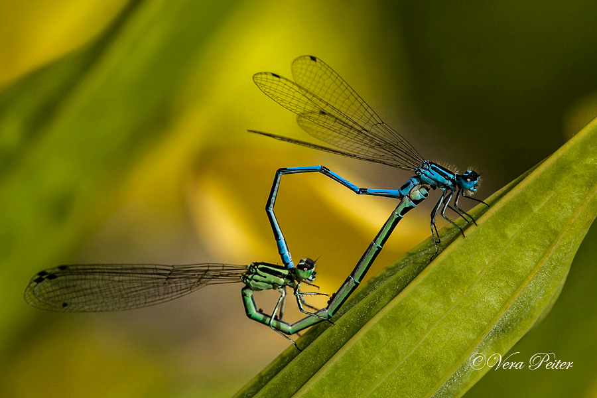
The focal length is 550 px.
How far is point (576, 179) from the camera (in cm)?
3.1
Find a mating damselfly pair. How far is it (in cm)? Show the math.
Pixel: (320, 122)
Opposite edges: (41, 308), (409, 145)
Span in the image = sqrt((409 - 41)^2 + (308 - 145)^2) = 402 px
Real span: about 4.1 cm
Depth = focal length * real span / span in the image = 550 * 4.1 / 402 = 5.6 cm
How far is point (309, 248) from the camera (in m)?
0.065
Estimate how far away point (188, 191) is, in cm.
7.2
